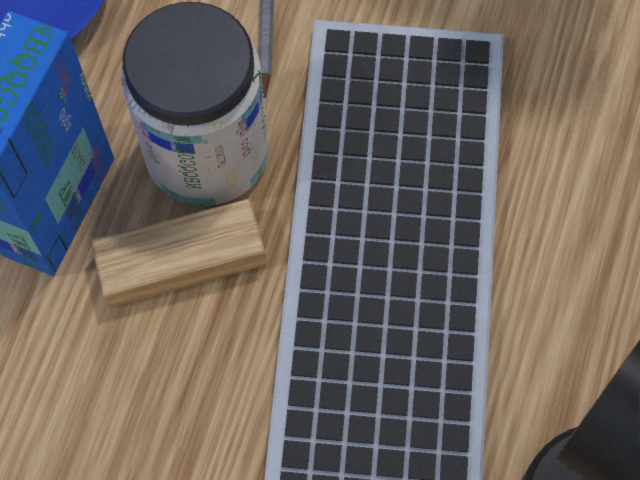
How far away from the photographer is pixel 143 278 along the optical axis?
2.702 ft

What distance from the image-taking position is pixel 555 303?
2.764ft

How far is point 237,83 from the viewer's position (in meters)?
0.756

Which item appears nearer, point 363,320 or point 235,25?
point 235,25

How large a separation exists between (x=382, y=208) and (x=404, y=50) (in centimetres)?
11.7

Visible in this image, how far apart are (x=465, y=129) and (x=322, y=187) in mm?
103

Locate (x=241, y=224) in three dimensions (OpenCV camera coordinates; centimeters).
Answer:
(-5.0, -1.0, 83.6)

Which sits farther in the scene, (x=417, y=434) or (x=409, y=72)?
(x=409, y=72)

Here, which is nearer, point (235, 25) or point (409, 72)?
point (235, 25)

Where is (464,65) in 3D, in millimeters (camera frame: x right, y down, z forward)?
(98, -118, 890)

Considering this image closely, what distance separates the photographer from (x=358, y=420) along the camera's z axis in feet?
2.619

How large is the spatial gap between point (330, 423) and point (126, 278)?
15.6 centimetres

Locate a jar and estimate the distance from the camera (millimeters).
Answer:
[196, 102], 751 millimeters

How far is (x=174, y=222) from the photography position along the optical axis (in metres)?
0.837

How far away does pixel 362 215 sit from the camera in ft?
2.791

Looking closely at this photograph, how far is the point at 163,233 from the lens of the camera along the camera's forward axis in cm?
83.4

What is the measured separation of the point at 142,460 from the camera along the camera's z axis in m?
0.808

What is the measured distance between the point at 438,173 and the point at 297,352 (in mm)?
151

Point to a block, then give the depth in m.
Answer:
[178,252], 0.830 m
